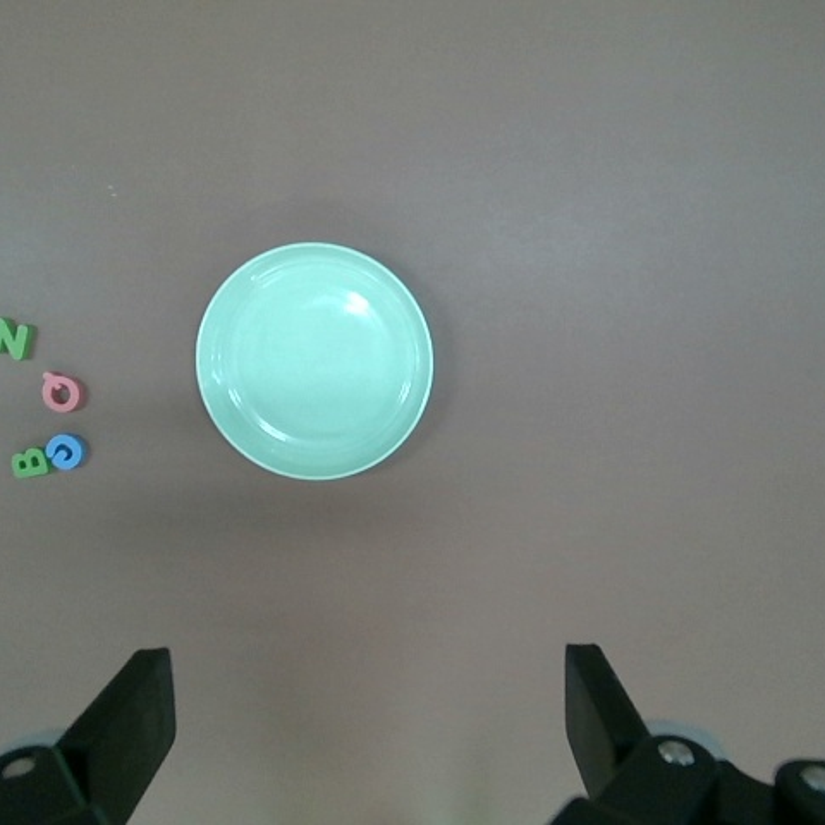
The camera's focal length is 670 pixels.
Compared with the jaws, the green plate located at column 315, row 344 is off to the left.
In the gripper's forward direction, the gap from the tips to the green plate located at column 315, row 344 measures 42 cm.
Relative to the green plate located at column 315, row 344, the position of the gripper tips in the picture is lower.
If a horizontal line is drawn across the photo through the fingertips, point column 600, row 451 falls above it.
